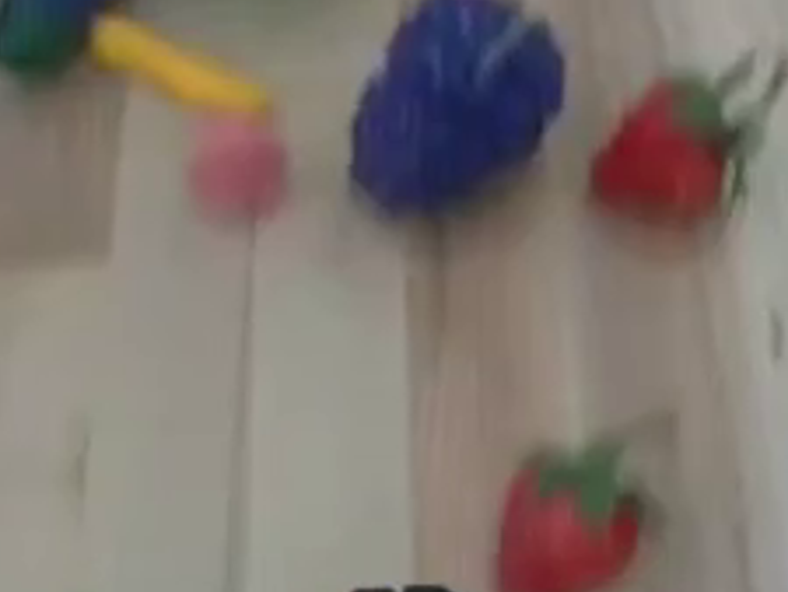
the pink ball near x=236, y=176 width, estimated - 3 centimeters
